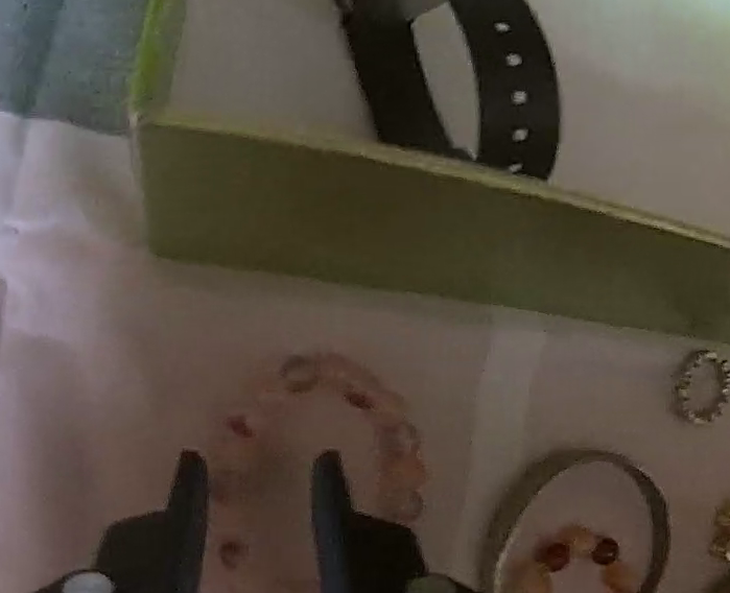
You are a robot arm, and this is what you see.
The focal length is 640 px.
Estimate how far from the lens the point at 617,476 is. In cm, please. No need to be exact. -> Roughly 16 centimeters from the viewpoint.
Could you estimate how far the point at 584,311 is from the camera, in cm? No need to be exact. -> It's 15 centimeters away.
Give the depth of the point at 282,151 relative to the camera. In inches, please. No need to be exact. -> Looks like 3 inches.
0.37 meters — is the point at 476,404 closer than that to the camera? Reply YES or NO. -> YES
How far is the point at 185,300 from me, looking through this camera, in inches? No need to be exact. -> Around 5 inches.
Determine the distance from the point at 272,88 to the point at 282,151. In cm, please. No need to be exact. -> ~8 centimeters
